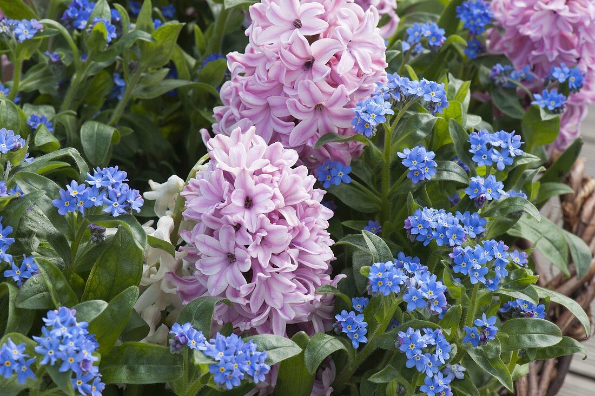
what depth is the forget-me-not flower cluster at pixel column 223, row 355 at

approx. 0.443 m

distance camera the surface at column 152, row 54

approx. 0.629 m

In this picture, how far from the camera is the green leaf at pixel column 140, row 365?

approx. 0.466 m

What distance is there between the green leaf at pixel column 140, row 365 and the forget-me-not flower cluster at pixel column 223, row 355?

approx. 0.048 m

